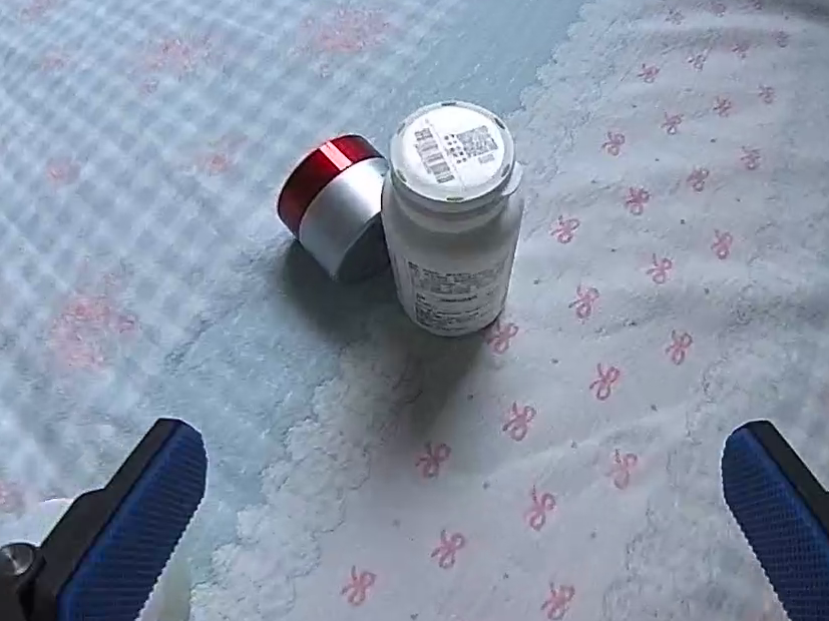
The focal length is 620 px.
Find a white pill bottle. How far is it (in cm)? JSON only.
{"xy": [449, 203], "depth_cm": 18.2}
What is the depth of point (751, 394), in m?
0.252
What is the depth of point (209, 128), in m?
0.312
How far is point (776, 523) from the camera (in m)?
0.087
